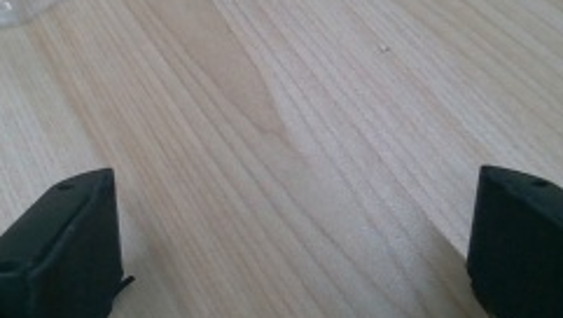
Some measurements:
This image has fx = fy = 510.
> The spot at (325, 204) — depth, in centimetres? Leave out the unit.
11.1
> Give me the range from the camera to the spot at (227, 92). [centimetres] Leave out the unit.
12.6
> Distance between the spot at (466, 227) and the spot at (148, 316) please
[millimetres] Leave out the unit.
68
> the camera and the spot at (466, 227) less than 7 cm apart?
no
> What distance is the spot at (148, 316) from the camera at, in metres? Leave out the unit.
0.097
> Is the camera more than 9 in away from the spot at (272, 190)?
no
